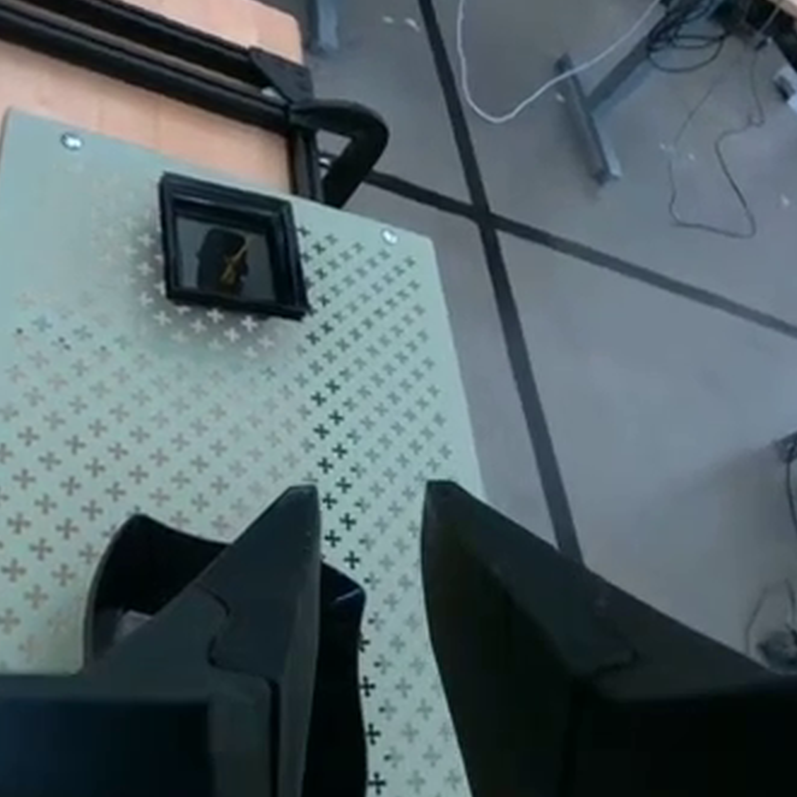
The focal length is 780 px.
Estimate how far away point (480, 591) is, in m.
0.08
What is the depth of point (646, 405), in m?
2.22
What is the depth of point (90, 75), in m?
0.60
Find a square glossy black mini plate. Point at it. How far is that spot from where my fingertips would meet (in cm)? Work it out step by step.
Where the fingertips would meet: pixel (362, 515), depth: about 10.9 cm
Square glossy black mini plate: pixel (227, 227), depth: about 35.0 cm
Forward = object depth - fingertip depth = 35.0 - 10.9 = 24.1 cm
Right of the fingertips: about -3.7 cm
Down from the fingertips: about -8.8 cm
Total distance = sqrt(forward^2 + right^2 + down^2) = sqrt(24.1^2 + (-3.7)^2 + (-8.8)^2) = 25.9 cm
